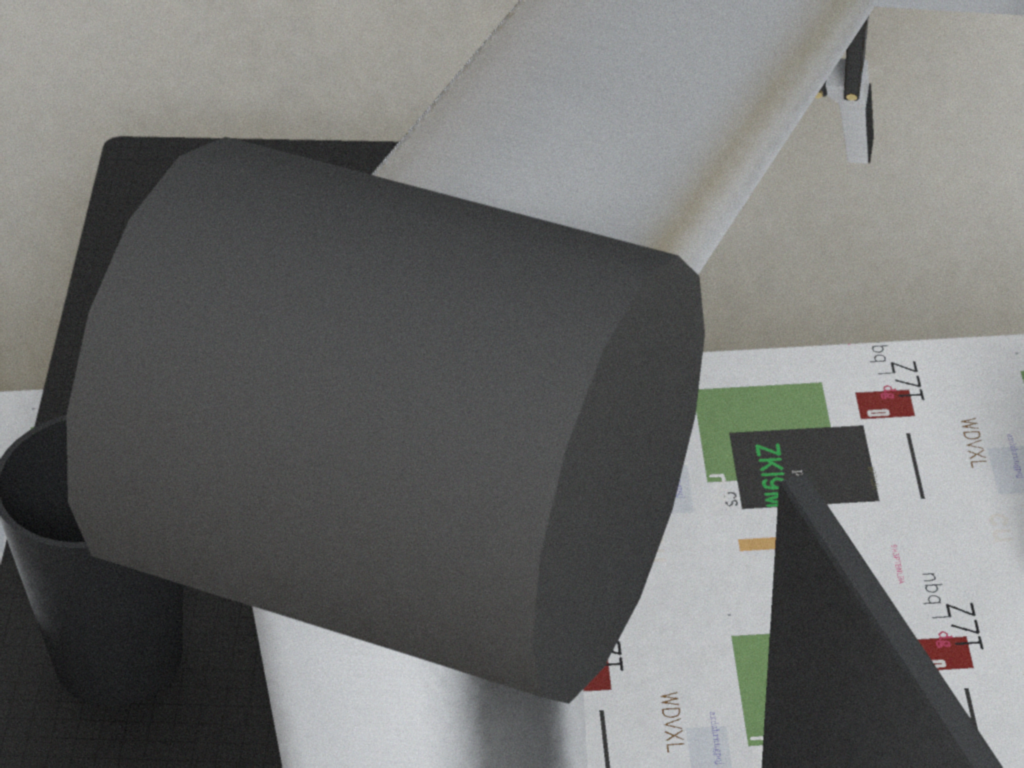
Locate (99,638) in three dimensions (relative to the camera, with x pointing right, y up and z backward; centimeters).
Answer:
(-16.7, -10.3, -119.4)

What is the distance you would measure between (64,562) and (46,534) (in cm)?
6.9

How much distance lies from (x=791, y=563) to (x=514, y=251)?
151mm

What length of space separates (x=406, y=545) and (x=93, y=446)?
0.080 m

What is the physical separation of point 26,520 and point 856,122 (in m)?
0.401

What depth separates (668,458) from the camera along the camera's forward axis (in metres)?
0.733

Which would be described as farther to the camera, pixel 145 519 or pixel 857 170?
pixel 857 170

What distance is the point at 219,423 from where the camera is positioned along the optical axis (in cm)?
67.3

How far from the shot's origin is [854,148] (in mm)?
1321

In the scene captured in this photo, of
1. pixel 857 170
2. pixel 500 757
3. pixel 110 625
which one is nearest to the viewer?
pixel 500 757

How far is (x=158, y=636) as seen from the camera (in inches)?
47.63

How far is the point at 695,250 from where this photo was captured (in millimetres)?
771

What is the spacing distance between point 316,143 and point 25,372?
389mm

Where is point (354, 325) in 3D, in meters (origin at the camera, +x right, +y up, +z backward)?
(-0.036, 0.013, -0.667)

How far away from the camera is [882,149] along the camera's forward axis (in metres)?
1.734

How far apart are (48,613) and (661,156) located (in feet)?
1.674

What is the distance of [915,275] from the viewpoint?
180.4cm

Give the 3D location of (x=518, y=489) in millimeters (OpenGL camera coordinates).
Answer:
(1, -23, -650)

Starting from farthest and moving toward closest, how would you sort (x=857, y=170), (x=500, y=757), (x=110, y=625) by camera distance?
(x=857, y=170) → (x=110, y=625) → (x=500, y=757)

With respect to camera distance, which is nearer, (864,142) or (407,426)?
(407,426)

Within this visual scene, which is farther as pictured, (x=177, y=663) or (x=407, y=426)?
(x=177, y=663)

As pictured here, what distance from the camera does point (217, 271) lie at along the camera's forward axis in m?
0.679

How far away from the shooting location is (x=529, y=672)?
675mm
